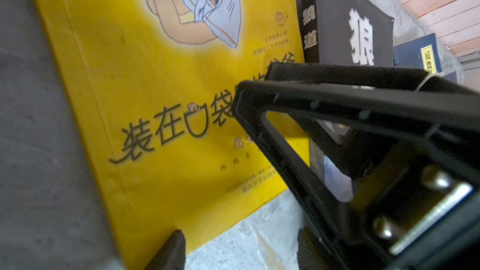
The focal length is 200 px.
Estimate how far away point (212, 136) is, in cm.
11.6
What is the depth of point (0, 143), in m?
0.07
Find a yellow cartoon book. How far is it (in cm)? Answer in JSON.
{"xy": [168, 15], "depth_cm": 10.5}
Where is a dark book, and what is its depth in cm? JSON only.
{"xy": [346, 29], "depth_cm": 17.5}
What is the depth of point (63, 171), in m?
0.08
